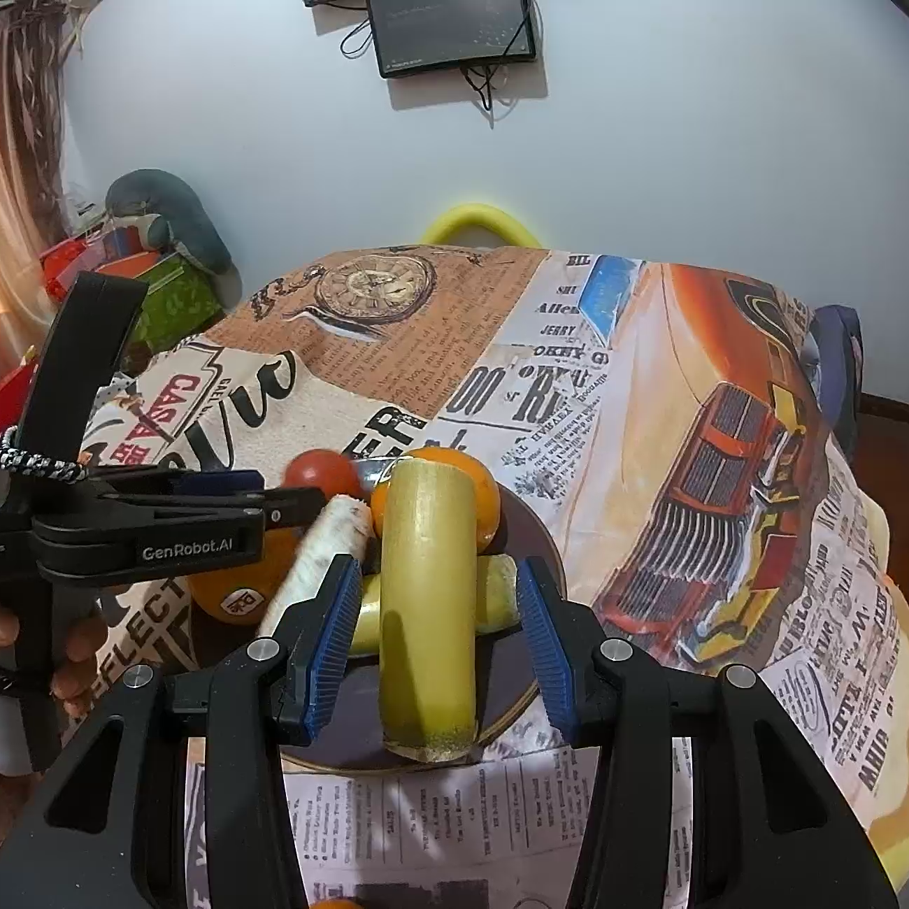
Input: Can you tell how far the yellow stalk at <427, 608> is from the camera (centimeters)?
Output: 14.8 cm
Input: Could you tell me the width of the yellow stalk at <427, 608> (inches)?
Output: 1.4 in
